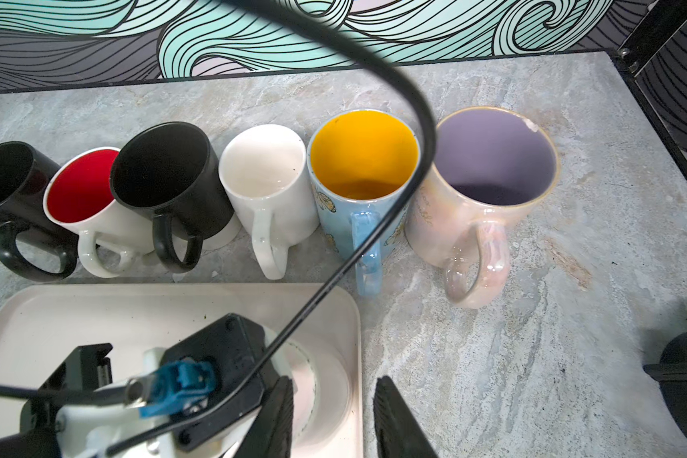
Assuming grippers parked at each side edge of the image and the closer one picks things up, will the left gripper pick up the handle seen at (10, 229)?
(A) yes (B) no
A
Is 'go right' good advice for getting the gripper to the black mug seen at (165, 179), judging by the camera view?
(A) yes (B) no
B
If the robot clears objects from left to right in the image, which does it pick first, the black mug or the handle?
(A) the black mug (B) the handle
B
